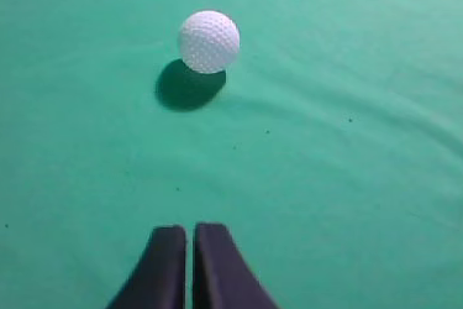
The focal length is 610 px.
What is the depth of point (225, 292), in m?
0.09
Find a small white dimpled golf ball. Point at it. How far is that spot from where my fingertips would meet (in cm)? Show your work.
Where the fingertips would meet: pixel (194, 271), depth: about 12.0 cm
Small white dimpled golf ball: pixel (209, 32), depth: about 36.8 cm
Forward = object depth - fingertip depth = 36.8 - 12.0 = 24.8 cm
Right of the fingertips: about 1.4 cm
Down from the fingertips: about -7.9 cm
Distance = sqrt(forward^2 + right^2 + down^2) = sqrt(24.8^2 + 1.4^2 + (-7.9)^2) = 26.1 cm
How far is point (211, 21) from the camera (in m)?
0.37
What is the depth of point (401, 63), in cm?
41.3
